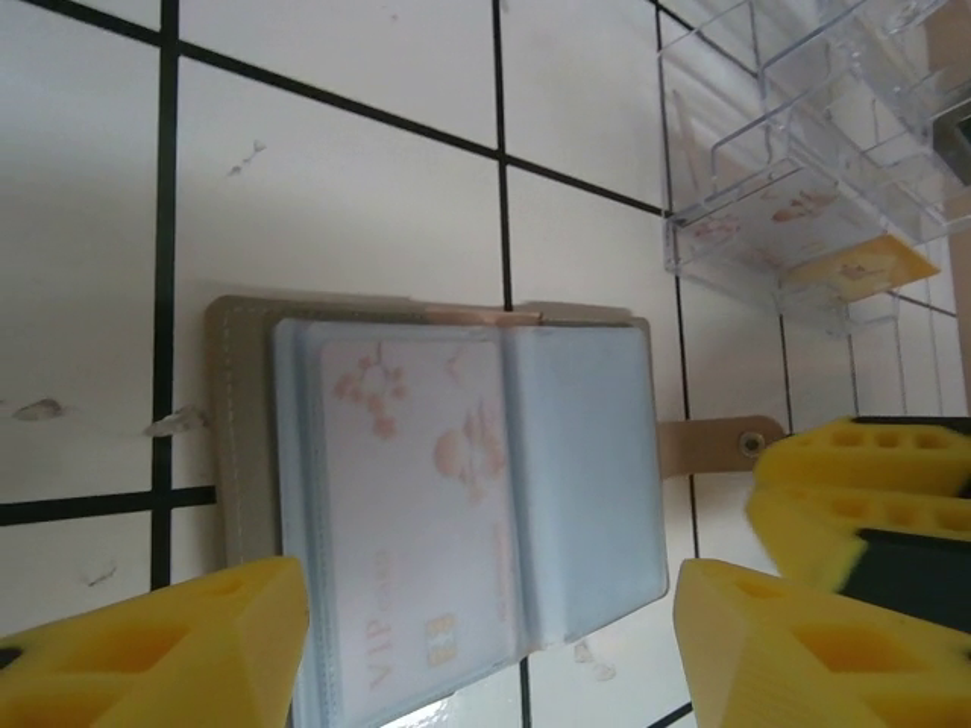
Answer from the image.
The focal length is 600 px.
Quick check: is the card holder at x=455, y=440 more than 0.3 in off the gripper's aim line?

Yep

Tell me: right or left, which direction moves the gripper away from the credit card at x=407, y=501?

Right

Is it true that advancing the gripper 4 in would make its fingertips overshoot the card holder at x=455, y=440?

Yep

